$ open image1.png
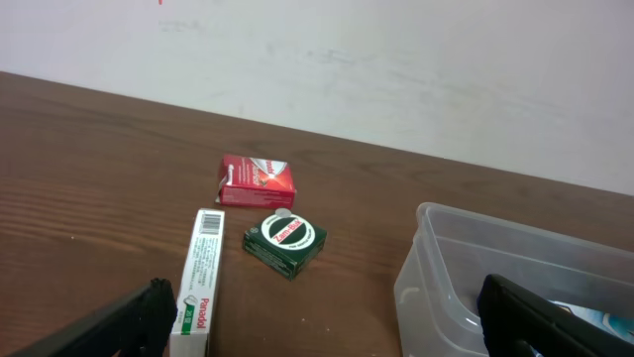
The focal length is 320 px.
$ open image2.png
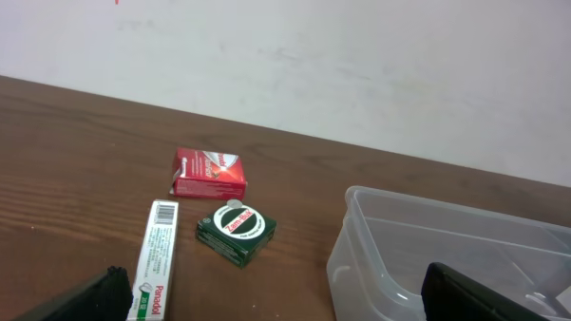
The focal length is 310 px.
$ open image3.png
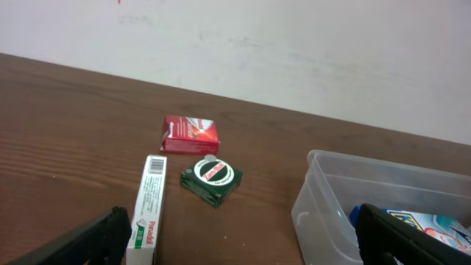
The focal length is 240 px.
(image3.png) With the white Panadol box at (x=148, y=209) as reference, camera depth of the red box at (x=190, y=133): farther.
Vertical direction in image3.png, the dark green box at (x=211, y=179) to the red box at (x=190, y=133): up.
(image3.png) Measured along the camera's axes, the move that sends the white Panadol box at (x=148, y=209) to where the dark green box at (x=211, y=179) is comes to 50 millimetres right, 11 millimetres up and 93 millimetres forward.
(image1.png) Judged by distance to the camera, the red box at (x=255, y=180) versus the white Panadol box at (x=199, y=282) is farther.
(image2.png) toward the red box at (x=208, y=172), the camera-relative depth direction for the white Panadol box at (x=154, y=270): farther
